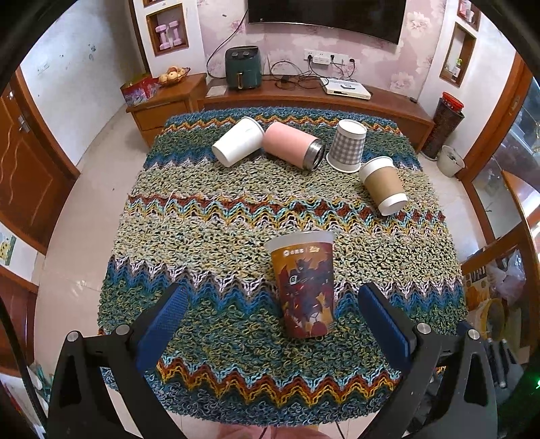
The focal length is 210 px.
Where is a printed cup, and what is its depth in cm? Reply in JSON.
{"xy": [305, 287], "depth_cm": 20.5}
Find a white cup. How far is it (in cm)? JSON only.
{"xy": [238, 142], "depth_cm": 33.8}
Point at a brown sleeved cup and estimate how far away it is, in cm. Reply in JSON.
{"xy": [383, 184], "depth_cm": 28.8}
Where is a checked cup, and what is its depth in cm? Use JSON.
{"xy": [347, 146], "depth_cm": 32.4}
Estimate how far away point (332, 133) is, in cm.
42.7
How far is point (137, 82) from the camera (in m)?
0.828
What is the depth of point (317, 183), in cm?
35.5
